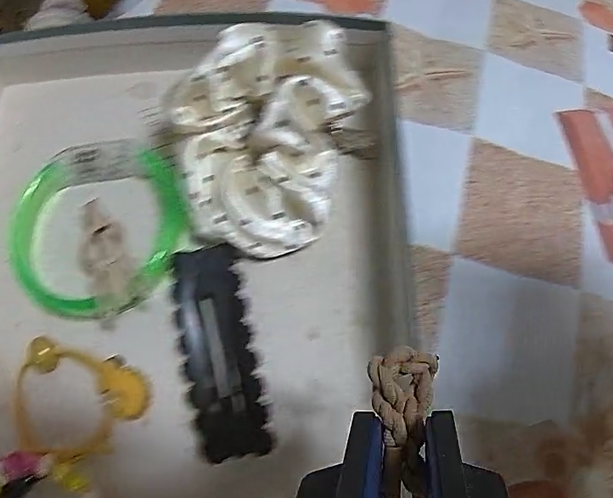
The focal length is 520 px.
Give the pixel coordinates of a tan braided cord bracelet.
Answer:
[400, 392]

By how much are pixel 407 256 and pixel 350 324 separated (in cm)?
3.9

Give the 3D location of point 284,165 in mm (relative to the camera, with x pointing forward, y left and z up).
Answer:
(202, 9, 32)

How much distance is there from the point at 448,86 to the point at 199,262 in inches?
6.23

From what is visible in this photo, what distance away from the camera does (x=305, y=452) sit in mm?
185

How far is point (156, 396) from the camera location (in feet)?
0.62

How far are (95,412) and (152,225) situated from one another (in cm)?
7.9

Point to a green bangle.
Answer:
(92, 232)

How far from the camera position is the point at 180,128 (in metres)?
0.20

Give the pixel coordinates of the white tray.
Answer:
(393, 225)

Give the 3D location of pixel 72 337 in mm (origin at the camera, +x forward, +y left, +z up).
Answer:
(197, 97, -33)

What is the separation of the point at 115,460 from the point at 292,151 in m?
0.14

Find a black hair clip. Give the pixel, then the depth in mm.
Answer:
(221,349), 193 mm

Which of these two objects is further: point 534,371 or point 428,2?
point 428,2

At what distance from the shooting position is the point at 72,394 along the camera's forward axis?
0.617 feet

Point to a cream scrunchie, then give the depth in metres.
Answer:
[262, 154], 0.209 metres

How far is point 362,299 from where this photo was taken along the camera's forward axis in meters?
0.21

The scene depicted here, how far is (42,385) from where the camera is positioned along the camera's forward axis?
0.621 ft

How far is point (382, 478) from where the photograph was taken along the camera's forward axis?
0.11 metres

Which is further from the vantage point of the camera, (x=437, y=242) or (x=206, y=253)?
(x=437, y=242)

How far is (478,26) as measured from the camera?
28.2 cm

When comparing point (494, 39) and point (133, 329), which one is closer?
point (133, 329)
